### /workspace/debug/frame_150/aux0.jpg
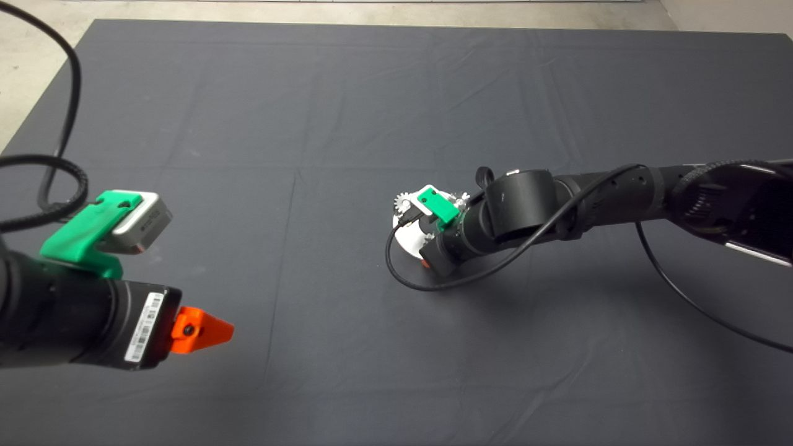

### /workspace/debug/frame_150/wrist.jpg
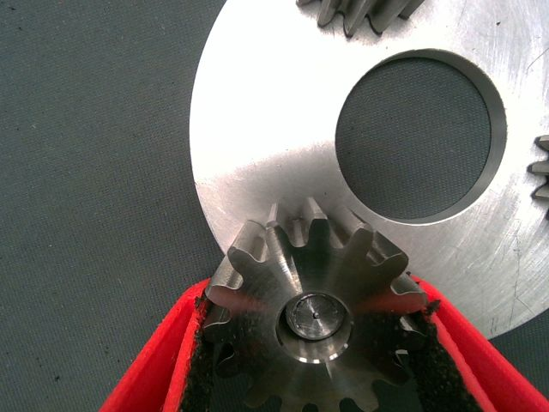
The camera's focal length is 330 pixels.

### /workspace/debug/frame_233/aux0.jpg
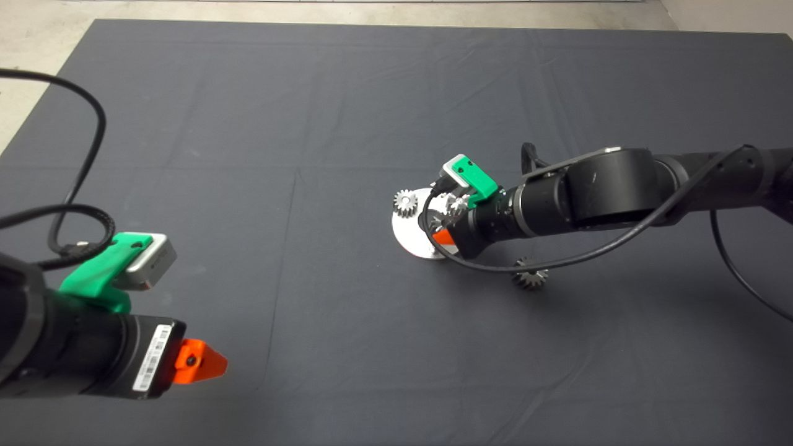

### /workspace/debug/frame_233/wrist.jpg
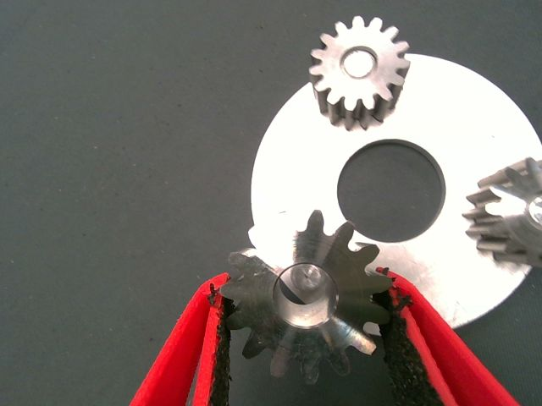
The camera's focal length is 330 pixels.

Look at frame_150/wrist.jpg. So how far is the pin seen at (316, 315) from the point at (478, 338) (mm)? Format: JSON {"value_mm": 33}
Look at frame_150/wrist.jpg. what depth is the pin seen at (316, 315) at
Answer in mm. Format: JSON {"value_mm": 73}
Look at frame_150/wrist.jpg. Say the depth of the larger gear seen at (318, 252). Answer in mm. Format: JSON {"value_mm": 69}
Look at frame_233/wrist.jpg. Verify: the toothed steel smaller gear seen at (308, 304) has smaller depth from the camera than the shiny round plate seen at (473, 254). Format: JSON {"value": true}
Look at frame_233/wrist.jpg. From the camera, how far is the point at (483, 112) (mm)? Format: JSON {"value_mm": 156}
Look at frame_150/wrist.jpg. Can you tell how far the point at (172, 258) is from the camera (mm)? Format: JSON {"value_mm": 110}
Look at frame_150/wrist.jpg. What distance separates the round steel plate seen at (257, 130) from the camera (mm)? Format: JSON {"value_mm": 98}
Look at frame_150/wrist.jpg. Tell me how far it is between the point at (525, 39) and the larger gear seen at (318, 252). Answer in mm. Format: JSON {"value_mm": 91}
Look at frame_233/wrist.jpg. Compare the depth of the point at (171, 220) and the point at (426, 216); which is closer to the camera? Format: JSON {"value": "point at (426, 216)"}
